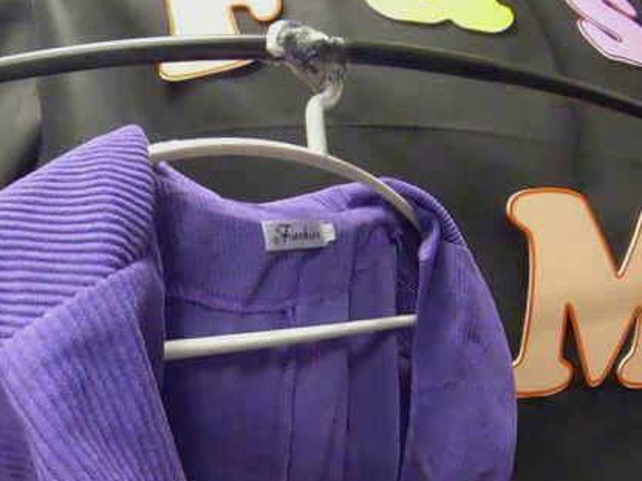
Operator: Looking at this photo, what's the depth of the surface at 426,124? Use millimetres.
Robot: 640
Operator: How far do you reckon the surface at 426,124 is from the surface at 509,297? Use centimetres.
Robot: 26.3
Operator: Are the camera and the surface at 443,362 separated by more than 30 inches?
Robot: no
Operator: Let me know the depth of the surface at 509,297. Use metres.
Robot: 0.581
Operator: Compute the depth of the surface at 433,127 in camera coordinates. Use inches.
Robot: 25.1
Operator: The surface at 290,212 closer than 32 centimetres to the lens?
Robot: yes
